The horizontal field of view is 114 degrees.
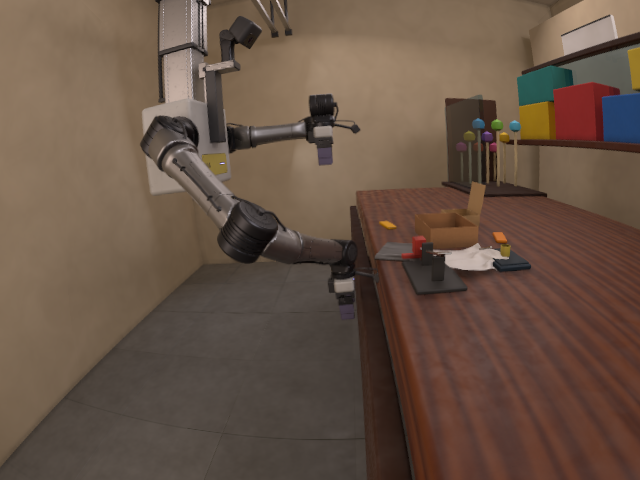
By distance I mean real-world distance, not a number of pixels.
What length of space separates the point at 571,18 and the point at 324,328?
11.058 feet

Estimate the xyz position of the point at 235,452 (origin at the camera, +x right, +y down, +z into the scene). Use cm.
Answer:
(-36.3, 91.2, 114.6)

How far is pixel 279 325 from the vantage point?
7.273 feet

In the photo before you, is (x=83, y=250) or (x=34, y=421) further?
(x=83, y=250)

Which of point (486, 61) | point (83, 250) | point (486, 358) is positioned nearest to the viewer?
point (486, 358)

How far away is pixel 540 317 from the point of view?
19.76 inches

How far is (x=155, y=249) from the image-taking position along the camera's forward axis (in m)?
2.645

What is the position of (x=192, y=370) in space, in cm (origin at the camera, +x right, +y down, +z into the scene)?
(-76.3, 78.1, 172.2)

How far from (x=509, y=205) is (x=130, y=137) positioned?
275.6 cm

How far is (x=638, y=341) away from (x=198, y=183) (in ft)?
3.022

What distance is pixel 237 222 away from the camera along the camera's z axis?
600mm

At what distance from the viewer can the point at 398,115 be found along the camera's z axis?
3.051 m

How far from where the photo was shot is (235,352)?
6.263 feet

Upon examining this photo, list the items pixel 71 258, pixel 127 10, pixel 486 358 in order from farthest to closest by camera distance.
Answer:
pixel 127 10
pixel 71 258
pixel 486 358

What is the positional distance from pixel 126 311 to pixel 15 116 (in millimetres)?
1616

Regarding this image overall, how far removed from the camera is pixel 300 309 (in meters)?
2.433

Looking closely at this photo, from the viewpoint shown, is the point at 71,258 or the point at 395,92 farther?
the point at 395,92

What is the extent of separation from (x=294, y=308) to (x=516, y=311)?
204.1 centimetres

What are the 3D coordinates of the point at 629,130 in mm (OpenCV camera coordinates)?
(1441, -510, 946)

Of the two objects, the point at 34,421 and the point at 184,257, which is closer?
the point at 34,421

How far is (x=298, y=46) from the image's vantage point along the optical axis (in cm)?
291.4

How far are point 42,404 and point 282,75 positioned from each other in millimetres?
3408

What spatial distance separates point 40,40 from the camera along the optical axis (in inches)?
45.06
